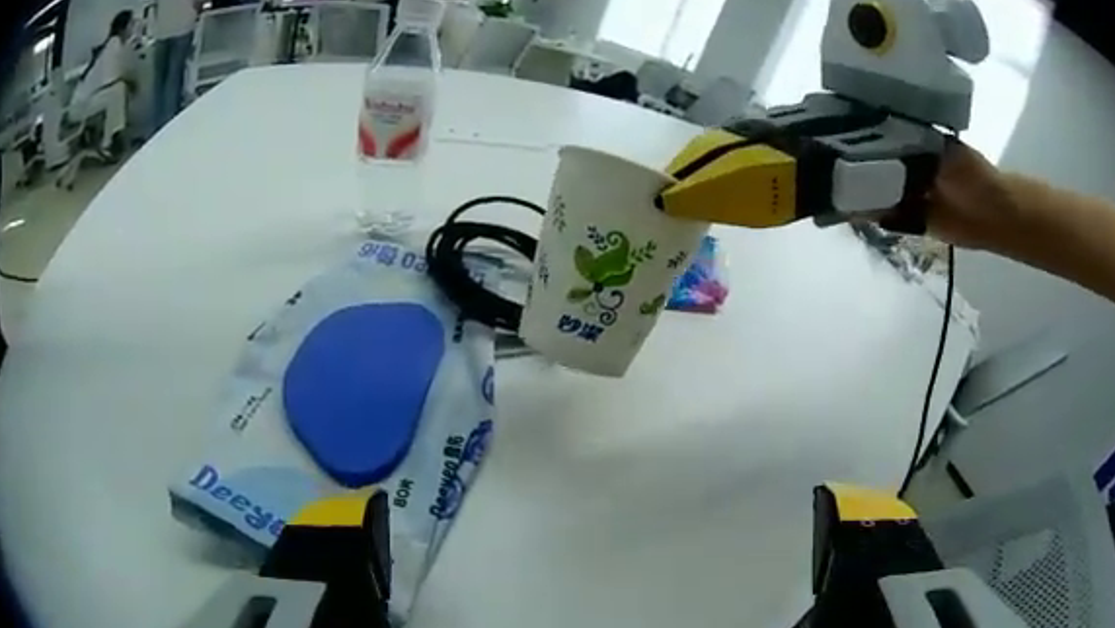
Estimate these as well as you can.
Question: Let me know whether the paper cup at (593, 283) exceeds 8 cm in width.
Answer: nope

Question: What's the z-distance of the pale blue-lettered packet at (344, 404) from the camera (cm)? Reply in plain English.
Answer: From the viewpoint of this photo, the pale blue-lettered packet at (344, 404) is 16.1 cm away.

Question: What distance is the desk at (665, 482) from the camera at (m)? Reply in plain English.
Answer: The camera sees the desk at (665, 482) at a depth of 0.204 m.

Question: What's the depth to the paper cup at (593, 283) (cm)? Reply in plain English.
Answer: Along the camera's viewing axis, the paper cup at (593, 283) is 15.6 cm out.

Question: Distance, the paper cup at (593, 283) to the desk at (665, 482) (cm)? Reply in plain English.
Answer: The distance separating the paper cup at (593, 283) and the desk at (665, 482) is roughly 11.7 cm.

